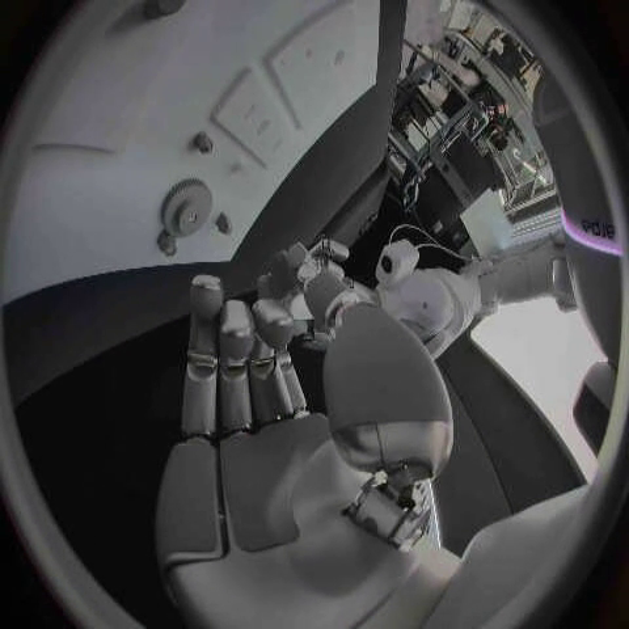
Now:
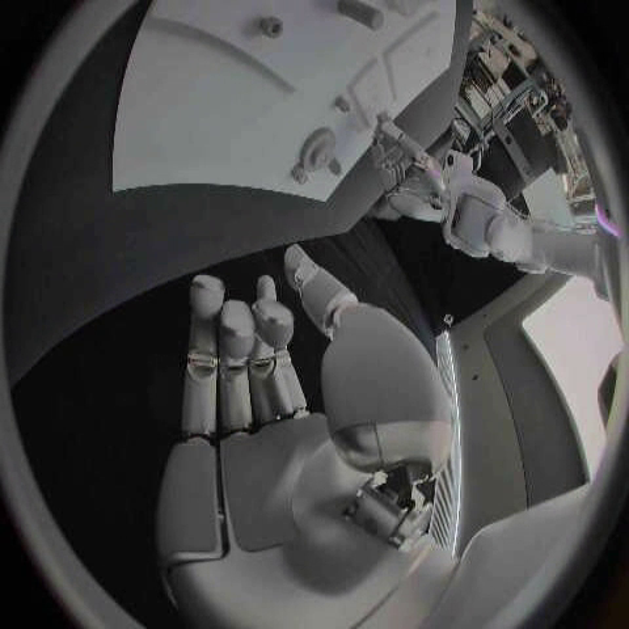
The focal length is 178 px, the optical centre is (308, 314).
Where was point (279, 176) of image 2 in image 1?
[142, 252]
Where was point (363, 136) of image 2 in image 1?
[258, 178]
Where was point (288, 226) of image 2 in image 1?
[186, 294]
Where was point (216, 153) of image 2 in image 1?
[50, 251]
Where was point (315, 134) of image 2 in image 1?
[174, 190]
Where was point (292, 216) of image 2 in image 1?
[187, 285]
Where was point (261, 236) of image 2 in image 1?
[150, 313]
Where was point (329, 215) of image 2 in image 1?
[243, 272]
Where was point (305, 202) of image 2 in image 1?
[199, 267]
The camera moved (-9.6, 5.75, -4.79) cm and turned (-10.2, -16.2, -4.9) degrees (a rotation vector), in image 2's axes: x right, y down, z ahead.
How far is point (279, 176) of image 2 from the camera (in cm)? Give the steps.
Same point in image 1: (142, 252)
Lens distortion: too large to triangulate
Estimated depth ≈ 22.5 cm
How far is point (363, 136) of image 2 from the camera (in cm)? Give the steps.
Same point in image 1: (258, 178)
Lens distortion: too large to triangulate
Estimated depth ≈ 25.8 cm
